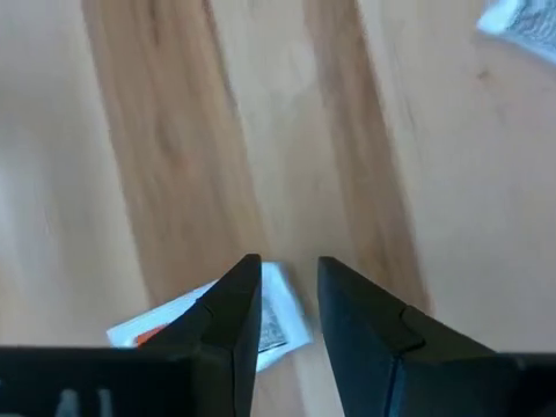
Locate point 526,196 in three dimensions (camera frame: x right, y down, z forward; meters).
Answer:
(0.073, -0.004, 0.112)

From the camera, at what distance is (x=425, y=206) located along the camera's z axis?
4.52 inches

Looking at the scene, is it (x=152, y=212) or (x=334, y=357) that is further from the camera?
(x=152, y=212)

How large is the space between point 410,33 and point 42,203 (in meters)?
0.13

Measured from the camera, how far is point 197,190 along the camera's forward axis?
0.396 feet

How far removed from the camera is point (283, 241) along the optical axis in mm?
118

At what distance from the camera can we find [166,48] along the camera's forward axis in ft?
0.40

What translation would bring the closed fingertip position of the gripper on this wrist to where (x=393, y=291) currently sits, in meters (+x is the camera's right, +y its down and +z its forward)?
(0.030, 0.005, 0.006)

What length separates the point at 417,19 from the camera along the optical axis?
0.11 m

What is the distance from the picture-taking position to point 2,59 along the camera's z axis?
126 mm

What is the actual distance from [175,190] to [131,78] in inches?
1.59

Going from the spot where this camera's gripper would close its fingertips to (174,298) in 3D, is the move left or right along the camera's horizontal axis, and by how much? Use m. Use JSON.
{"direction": "left", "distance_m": 0.039}

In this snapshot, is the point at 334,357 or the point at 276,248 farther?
the point at 276,248

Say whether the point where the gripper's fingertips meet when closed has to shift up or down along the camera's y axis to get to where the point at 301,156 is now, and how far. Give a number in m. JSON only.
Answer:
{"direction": "up", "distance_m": 0.036}

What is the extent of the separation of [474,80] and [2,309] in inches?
6.79

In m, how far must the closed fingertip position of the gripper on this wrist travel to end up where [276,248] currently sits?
0.01

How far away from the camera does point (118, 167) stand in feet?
0.40

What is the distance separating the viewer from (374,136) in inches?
4.56

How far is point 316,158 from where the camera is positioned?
0.12 metres

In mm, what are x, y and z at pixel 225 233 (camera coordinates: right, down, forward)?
(-17, 8, 120)

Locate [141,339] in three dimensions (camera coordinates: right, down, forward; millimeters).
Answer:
(-46, 44, 122)

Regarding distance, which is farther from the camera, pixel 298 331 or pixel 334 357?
pixel 298 331

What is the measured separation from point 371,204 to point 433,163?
0.02 m

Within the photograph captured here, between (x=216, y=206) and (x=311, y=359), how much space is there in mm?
57

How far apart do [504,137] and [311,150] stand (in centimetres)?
5.7
